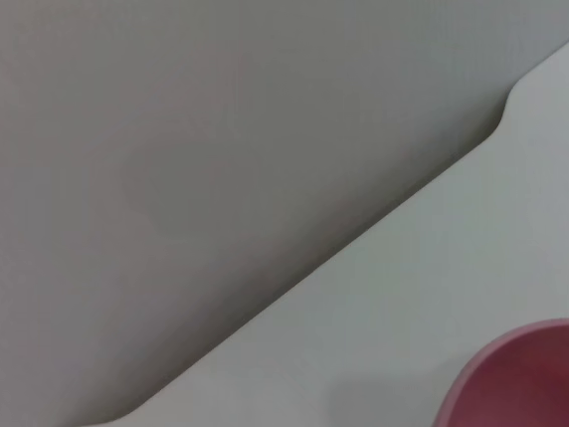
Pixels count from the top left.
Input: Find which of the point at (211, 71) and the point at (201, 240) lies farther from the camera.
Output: the point at (201, 240)
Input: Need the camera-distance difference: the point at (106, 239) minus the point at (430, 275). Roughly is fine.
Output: approx. -6 cm
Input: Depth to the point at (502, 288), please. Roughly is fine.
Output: approx. 36 cm
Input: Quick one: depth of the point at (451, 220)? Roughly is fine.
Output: approx. 40 cm
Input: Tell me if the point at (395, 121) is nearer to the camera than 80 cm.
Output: yep
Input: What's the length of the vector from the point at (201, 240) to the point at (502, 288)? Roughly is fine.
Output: approx. 18 cm
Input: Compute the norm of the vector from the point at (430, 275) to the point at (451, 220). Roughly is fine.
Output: approx. 4 cm
